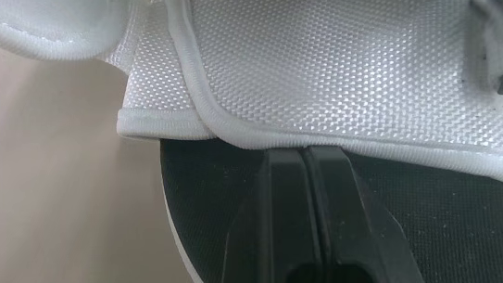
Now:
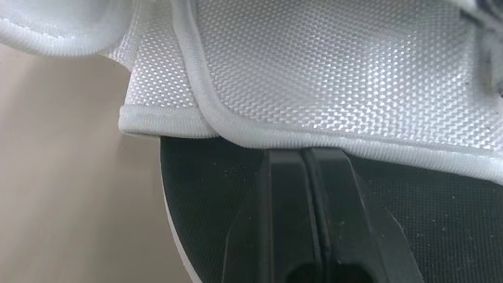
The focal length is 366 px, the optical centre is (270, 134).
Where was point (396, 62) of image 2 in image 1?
[391, 61]
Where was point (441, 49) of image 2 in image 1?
[436, 48]
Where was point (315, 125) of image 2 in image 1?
[312, 126]
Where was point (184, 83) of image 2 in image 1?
[181, 86]
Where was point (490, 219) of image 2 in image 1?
[488, 216]
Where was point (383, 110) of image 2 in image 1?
[379, 110]
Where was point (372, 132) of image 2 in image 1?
[369, 132]
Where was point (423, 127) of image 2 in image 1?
[420, 126]
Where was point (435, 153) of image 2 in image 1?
[432, 151]
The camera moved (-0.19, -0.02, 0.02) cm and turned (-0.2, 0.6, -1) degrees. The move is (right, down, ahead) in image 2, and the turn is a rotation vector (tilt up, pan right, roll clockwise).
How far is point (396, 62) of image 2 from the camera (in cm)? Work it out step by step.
Same point in image 1: (391, 61)
Lens distortion: small
Without the rotation = (391, 61) rotated by (0.2, -0.6, 1) degrees = (388, 62)
Parallax in x = 388 - 396 = -8 px, too small to triangulate
Depth by eye ≈ 9.4 cm
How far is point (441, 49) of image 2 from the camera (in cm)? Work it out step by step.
Same point in image 1: (436, 48)
Lens distortion: small
Without the rotation = (436, 48) rotated by (0.2, -0.6, 1) degrees = (433, 50)
Parallax in x = 433 - 441 = -8 px, too small to triangulate
Depth by eye ≈ 9.4 cm
